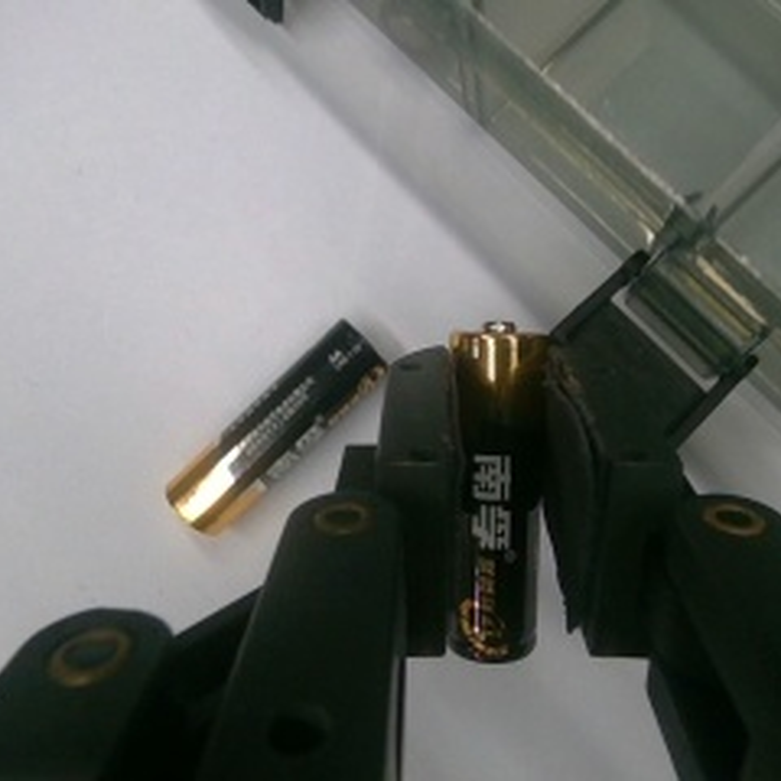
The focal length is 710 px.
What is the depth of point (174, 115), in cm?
15.7
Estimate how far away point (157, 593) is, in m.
0.15
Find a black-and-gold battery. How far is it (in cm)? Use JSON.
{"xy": [496, 353], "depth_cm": 9.2}
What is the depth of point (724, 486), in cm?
13.7
